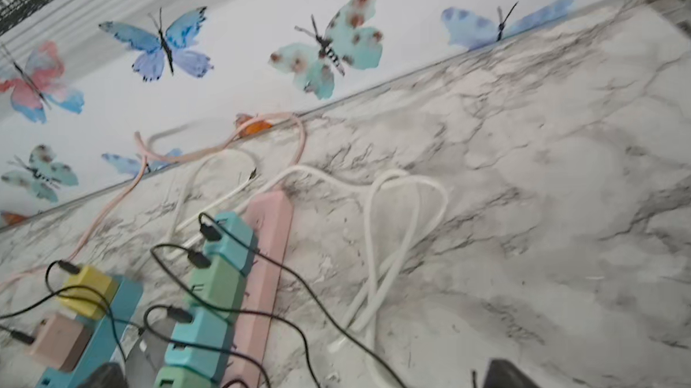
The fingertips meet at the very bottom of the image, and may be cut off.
**Question:** What distance is the yellow charger near (x=88, y=276) from the camera at?
**Answer:** 39.9 centimeters

**Question:** How far should the end effector advance along its axis to be level with the pink power strip near (x=269, y=212)?
**Answer:** 26.9 centimeters

**Question:** left or right to line up w/ the yellow charger near (x=88, y=276)?
**Answer:** Left

**Question:** How far do I need to slide sideways to line up with the pink power strip near (x=269, y=212)?
**Answer:** 2.7 centimeters to the left

